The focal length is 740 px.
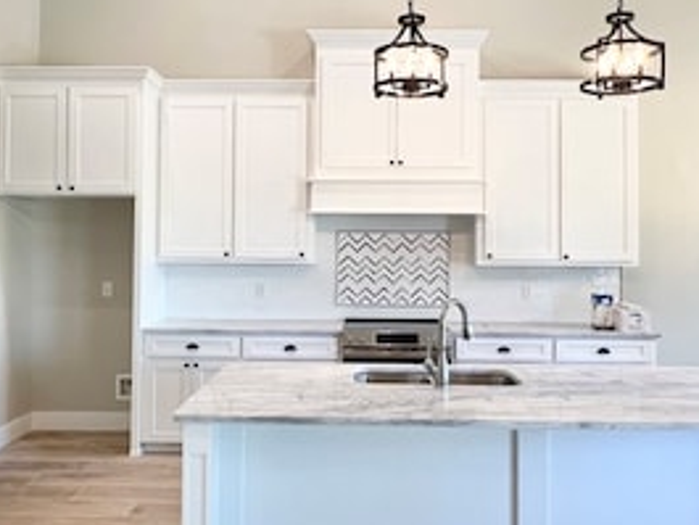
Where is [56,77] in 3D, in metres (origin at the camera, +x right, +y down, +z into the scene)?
(-1.95, -1.24, 4.89)

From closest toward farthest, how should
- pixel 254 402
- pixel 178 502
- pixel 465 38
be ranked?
pixel 254 402
pixel 178 502
pixel 465 38

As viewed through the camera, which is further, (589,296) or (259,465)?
(589,296)

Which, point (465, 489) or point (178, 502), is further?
point (178, 502)

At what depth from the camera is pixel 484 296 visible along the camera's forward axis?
5.39m

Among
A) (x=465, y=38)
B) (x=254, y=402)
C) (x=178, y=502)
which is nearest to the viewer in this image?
(x=254, y=402)

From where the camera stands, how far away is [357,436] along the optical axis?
110 inches

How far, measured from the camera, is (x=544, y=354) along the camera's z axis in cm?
486

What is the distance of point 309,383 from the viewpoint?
291cm

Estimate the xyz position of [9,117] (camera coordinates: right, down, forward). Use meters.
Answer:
(-2.26, -0.97, 4.89)

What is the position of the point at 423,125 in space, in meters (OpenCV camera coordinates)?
(0.50, -0.93, 4.97)

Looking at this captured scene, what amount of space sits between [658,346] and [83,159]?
13.9 feet

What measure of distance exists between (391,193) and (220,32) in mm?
1807

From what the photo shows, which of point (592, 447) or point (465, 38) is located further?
point (465, 38)

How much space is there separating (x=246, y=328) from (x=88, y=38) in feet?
8.18

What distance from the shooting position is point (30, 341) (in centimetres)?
540

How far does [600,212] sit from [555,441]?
8.82 feet

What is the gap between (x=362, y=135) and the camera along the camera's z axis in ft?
16.3

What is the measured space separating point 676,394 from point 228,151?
3368mm

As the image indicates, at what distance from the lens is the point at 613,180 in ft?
16.5

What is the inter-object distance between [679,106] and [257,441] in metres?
4.22

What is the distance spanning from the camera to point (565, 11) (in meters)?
5.40

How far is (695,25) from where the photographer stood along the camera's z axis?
540cm
